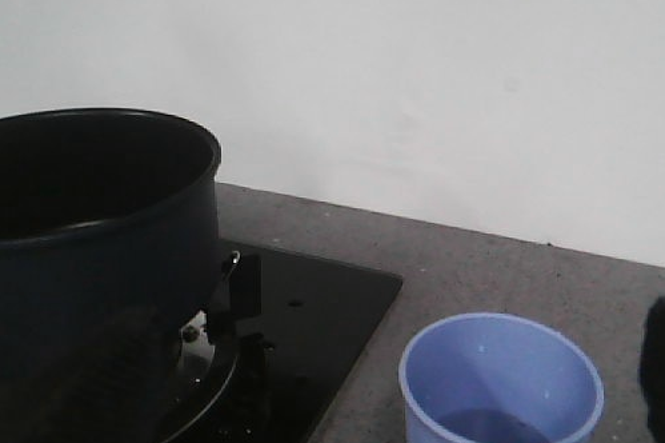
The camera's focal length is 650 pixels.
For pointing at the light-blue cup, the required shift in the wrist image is down.
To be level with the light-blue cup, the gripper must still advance 158 millimeters.
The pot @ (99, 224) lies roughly 220 millimeters from the fingertips.
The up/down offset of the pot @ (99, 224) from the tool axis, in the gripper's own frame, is 53 millimeters down.
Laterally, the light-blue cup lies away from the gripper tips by 48 millimeters to the right.
